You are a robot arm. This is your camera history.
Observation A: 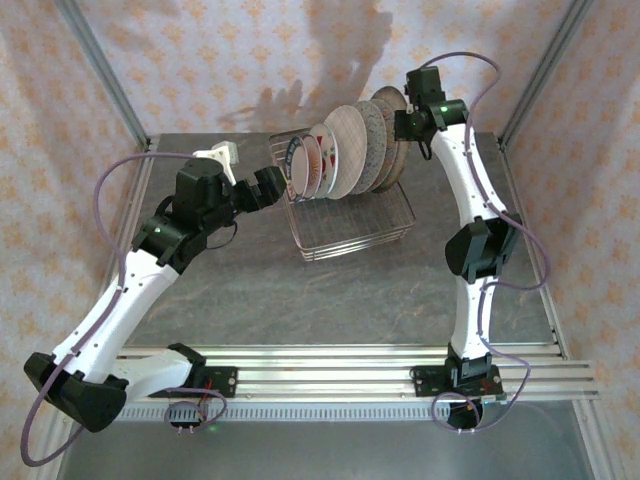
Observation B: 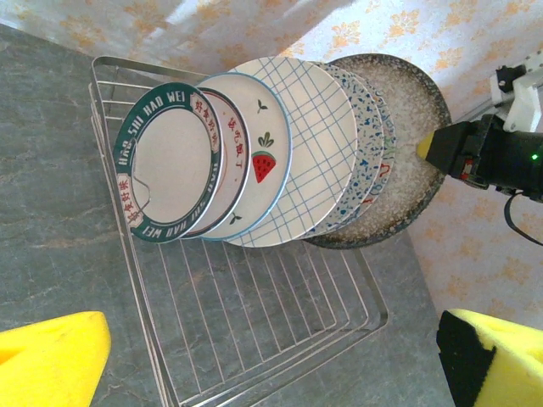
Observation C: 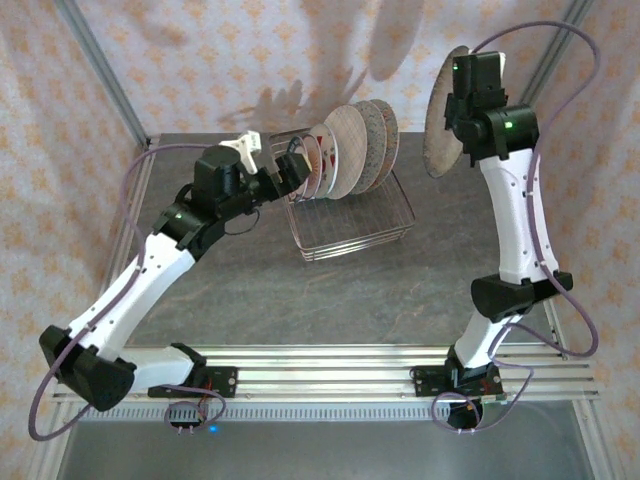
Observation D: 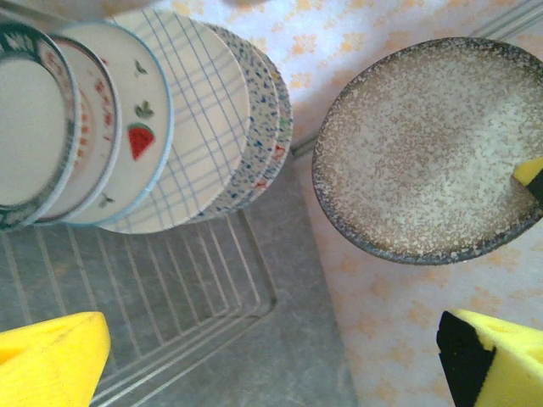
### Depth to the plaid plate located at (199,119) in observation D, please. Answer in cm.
The estimated depth of the plaid plate located at (199,119) in observation D from the camera is 36.5 cm.

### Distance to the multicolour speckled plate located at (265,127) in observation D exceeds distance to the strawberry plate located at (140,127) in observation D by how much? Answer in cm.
The additional distance from the camera to the multicolour speckled plate located at (265,127) in observation D, beyond the strawberry plate located at (140,127) in observation D, is 6.6 cm.

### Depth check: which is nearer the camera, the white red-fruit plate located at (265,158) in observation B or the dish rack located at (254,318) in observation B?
Between the white red-fruit plate located at (265,158) in observation B and the dish rack located at (254,318) in observation B, the lens is nearest to the white red-fruit plate.

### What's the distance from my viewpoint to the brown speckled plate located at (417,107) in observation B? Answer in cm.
The camera's distance to the brown speckled plate located at (417,107) in observation B comes out to 42.9 cm.

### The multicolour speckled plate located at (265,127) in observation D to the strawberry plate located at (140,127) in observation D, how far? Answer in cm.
In the real scene, the multicolour speckled plate located at (265,127) in observation D and the strawberry plate located at (140,127) in observation D are separated by 13.9 cm, point to point.

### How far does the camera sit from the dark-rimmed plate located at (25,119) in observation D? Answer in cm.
The camera's distance to the dark-rimmed plate located at (25,119) in observation D comes out to 29.0 cm.

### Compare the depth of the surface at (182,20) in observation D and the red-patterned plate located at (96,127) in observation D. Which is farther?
Looking at the surface at (182,20) in observation D and the red-patterned plate located at (96,127) in observation D, the one further back is the surface at (182,20) in observation D.

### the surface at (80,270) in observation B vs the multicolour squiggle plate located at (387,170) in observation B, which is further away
Measured from the camera, the farther of the surface at (80,270) in observation B and the multicolour squiggle plate located at (387,170) in observation B is the multicolour squiggle plate located at (387,170) in observation B.

